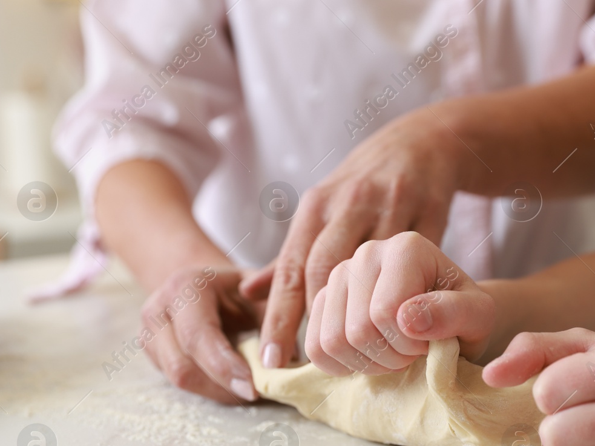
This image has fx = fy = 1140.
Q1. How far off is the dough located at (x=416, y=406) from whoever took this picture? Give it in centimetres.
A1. 76.0

